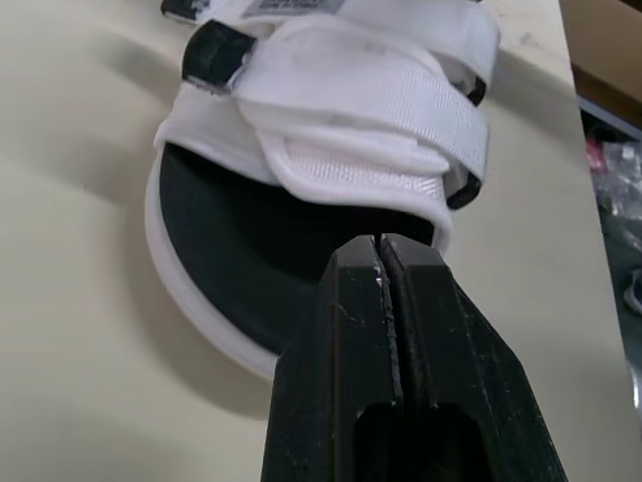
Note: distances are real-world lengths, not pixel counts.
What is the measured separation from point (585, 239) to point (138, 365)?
0.712 ft

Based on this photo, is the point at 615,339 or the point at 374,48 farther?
the point at 615,339

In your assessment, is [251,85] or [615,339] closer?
[251,85]

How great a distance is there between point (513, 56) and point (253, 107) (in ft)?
0.845

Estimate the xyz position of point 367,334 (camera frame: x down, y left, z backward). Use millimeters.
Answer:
(12, -6, -65)

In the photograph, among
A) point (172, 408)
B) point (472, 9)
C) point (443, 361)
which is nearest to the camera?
point (443, 361)

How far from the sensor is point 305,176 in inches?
5.57

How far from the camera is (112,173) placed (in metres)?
0.169

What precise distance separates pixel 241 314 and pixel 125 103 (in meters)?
0.099

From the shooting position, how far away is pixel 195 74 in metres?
0.151

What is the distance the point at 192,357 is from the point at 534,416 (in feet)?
0.336

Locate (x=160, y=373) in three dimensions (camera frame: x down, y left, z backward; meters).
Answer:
(0.035, 0.042, -0.139)

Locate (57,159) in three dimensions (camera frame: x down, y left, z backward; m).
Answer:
(-0.027, 0.086, -0.166)

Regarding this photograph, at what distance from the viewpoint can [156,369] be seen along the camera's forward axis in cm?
13.9

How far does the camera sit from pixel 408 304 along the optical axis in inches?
2.69

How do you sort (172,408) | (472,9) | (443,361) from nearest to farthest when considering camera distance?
(443,361) → (172,408) → (472,9)

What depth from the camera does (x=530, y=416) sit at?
0.062m

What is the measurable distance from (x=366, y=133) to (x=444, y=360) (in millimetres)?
99

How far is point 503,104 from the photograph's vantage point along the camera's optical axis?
0.976ft

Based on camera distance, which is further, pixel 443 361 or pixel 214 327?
pixel 214 327

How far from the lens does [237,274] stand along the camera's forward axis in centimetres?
15.0

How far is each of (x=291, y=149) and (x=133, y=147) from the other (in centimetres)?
6.3

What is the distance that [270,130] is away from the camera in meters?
0.153
